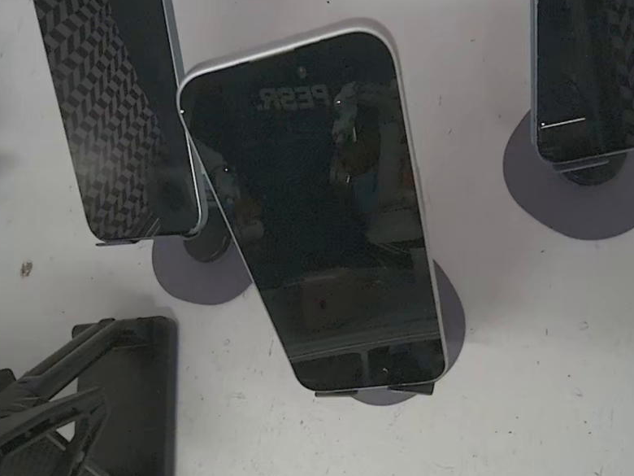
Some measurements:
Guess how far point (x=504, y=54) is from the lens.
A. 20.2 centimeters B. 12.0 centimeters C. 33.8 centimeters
C
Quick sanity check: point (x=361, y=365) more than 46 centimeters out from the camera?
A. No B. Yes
A
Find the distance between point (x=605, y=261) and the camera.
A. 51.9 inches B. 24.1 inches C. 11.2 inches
C
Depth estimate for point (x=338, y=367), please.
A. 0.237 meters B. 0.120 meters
A
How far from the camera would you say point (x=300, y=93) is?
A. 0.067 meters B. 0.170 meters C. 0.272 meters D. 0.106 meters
B
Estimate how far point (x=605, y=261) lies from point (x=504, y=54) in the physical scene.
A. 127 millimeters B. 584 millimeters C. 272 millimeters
A
